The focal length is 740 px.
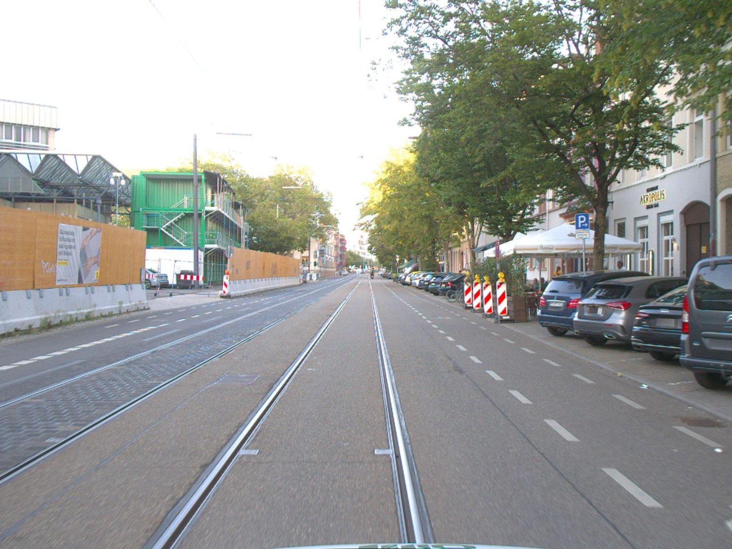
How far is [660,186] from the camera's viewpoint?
2703 centimetres

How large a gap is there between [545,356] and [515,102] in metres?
6.96

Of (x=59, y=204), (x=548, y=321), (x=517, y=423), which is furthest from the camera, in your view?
(x=59, y=204)

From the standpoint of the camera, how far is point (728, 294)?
31.3ft

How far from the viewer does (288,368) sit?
1167 centimetres

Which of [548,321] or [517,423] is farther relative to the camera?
[548,321]

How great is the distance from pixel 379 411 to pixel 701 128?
20.8 metres

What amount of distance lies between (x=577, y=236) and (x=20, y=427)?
1581 cm

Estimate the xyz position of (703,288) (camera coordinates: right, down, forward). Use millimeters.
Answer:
(4480, 176, 9720)

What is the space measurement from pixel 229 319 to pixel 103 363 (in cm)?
1129

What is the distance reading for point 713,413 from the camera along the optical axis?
878 cm

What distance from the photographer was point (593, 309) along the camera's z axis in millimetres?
15175

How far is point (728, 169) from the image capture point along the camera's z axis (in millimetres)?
21960

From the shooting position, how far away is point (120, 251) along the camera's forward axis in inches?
1055

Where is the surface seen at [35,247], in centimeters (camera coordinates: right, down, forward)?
(-885, -68, 1995)

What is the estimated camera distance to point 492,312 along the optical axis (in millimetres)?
26224

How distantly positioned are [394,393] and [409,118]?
2676cm

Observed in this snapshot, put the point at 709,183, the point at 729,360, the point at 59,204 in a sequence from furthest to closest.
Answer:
the point at 59,204
the point at 709,183
the point at 729,360

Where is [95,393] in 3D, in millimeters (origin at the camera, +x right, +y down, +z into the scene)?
(-3397, 1419, 9333)

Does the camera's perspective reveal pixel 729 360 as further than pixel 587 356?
No

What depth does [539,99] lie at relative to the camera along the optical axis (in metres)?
18.8

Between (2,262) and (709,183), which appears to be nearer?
(2,262)

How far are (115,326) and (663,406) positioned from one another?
1628 cm
